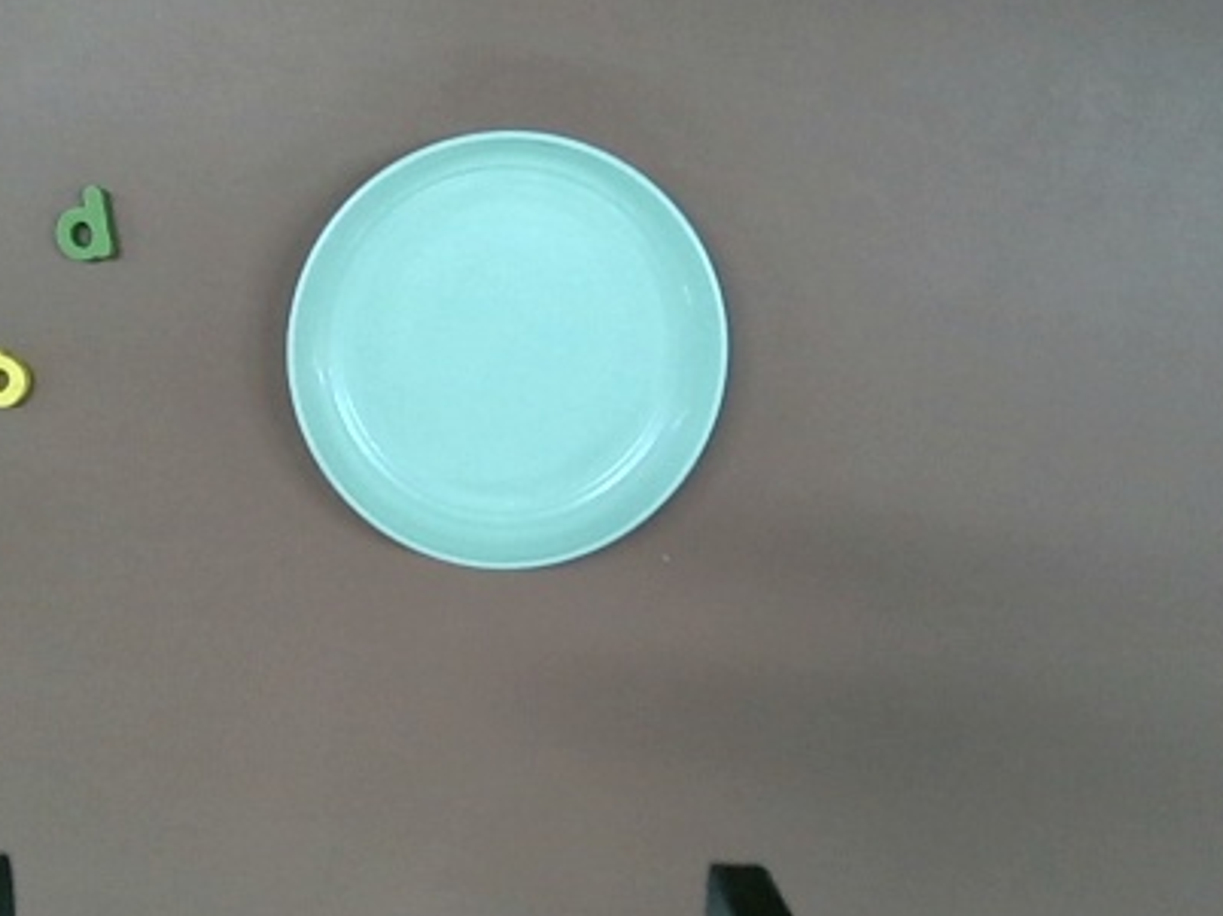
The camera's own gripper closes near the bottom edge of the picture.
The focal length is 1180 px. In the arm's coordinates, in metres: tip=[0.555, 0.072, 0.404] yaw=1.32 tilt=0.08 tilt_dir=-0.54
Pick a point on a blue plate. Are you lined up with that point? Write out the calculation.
Blue plate: pixel (506, 342)
Spot straight below the gripper: (435, 427)
Offset right in the picture ≈ 0.033 m
Offset up in the picture ≈ 0.039 m
Picture right, in the arm's axes = (cos(yaw), sin(yaw)) = (cos(1.32), sin(1.32)) = (0.248, 0.969)
Picture up, in the arm's axes = (-sin(yaw), cos(yaw)) = (-0.969, 0.248)
Move = offset right × picture right + offset up × picture up = 0.033 × (0.248, 0.969) + 0.039 × (-0.969, 0.248) = (-0.030, 0.042) m
Target = tip + move = (0.555, 0.072) + (-0.030, 0.042) = (0.525, 0.114) m
Distance to move = √((-0.030)² + 0.042²) = 0.052 m
Lined up (within 0.02 m)? 0.052 ≥ 0.02, so no
